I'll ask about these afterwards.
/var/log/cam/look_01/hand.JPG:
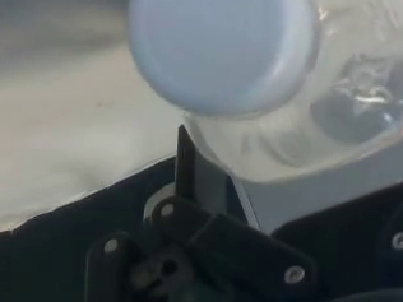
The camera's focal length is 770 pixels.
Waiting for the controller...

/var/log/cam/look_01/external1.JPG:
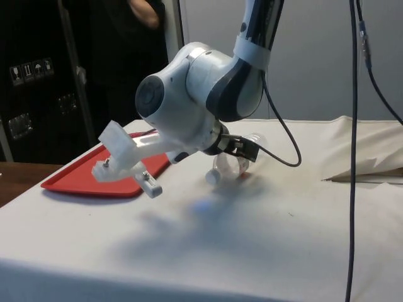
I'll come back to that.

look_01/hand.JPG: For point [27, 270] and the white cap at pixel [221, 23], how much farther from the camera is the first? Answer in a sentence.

That's about 814 mm.

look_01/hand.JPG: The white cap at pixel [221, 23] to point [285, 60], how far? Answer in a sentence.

It comes to 13 mm.

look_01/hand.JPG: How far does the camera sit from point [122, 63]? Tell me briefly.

Somewhere near 293 mm.

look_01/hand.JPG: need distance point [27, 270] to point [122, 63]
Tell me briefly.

Estimated: 703 mm.

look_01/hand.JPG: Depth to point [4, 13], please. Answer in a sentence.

Point [4, 13] sits about 192 mm away.

